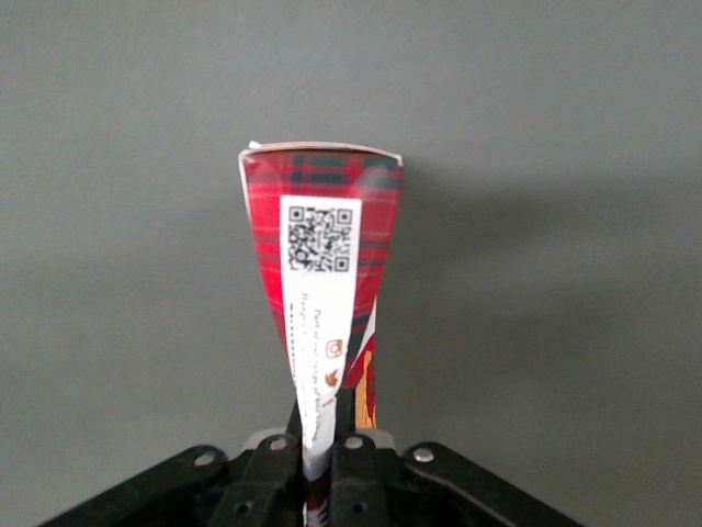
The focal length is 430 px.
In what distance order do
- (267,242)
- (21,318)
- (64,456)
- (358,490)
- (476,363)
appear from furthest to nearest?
(64,456) > (21,318) > (476,363) > (267,242) > (358,490)

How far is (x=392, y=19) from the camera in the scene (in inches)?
8.10

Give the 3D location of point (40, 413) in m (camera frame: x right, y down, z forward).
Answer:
(-0.223, 0.102, 0.300)

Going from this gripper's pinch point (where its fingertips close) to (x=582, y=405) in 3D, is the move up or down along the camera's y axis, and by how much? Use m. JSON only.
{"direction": "down", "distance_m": 0.029}

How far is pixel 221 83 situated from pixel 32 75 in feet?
0.354

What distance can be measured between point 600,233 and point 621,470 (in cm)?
15.2

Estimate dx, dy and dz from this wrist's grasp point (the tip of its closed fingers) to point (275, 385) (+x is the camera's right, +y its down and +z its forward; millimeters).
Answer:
(-38, 22, 108)

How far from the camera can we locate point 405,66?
0.692 ft

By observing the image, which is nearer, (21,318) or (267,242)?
(267,242)

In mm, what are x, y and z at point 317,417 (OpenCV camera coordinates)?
(-10, 40, 115)

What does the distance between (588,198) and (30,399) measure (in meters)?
0.380

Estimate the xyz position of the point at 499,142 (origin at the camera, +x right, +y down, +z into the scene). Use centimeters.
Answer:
(7.4, -6.5, 21.6)

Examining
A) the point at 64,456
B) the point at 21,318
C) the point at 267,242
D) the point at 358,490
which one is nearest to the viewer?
the point at 358,490

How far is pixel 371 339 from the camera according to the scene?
236 millimetres

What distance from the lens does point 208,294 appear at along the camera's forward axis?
0.849 feet

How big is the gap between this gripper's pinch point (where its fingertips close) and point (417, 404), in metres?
0.117

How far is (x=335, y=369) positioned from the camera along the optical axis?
114 mm

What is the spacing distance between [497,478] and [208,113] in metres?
0.216

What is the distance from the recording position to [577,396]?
250 mm

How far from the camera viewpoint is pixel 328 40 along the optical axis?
0.212 m

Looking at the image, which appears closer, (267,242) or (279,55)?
(267,242)

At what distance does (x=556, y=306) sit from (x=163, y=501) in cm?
21.3

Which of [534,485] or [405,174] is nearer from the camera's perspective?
[405,174]

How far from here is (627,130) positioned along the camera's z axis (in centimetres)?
20.7

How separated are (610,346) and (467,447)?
104 mm

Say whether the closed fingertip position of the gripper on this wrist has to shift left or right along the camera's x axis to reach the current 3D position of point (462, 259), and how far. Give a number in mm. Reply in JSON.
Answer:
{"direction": "right", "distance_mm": 72}

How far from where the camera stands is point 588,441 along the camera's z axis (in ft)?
0.844
